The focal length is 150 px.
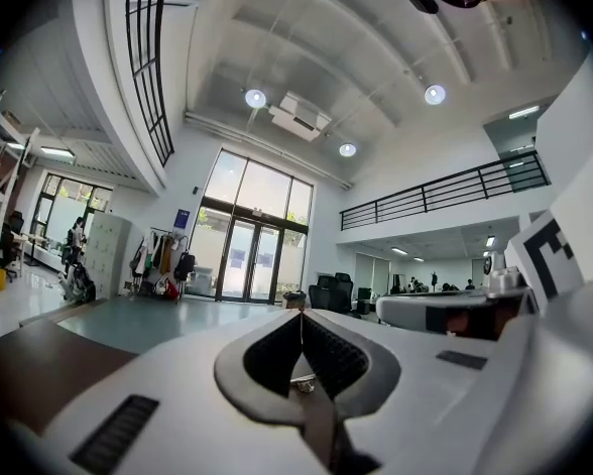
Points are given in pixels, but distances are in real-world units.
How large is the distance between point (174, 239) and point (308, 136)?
4.566m

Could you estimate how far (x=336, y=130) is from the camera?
452.9 cm

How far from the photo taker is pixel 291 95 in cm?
296.9

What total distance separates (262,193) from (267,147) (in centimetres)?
143.0

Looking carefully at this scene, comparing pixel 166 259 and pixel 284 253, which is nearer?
pixel 166 259

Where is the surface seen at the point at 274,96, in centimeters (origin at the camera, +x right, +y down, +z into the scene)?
(-67.3, -417.8, 352.3)

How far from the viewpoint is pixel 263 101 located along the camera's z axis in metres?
2.937

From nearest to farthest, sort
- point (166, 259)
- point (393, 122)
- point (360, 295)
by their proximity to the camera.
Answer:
point (166, 259), point (393, 122), point (360, 295)

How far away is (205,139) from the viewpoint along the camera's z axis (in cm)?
360.1

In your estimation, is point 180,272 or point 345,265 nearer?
point 180,272

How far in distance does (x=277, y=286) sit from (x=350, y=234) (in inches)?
119.76

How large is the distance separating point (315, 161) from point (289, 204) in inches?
74.99

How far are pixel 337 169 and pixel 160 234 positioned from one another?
6.240m

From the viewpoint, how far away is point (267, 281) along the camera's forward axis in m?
4.502

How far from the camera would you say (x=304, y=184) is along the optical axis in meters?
5.625

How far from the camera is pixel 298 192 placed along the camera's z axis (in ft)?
17.821

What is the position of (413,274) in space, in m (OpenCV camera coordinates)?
(5.755, 1.861, 6.256)

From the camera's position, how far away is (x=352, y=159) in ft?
18.882

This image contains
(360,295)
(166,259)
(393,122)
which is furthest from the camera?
(360,295)

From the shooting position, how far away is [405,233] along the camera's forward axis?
11.360 feet

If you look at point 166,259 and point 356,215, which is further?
point 356,215

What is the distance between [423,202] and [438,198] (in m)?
0.409

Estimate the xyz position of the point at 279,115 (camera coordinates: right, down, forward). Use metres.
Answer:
(-0.481, -3.369, 3.530)
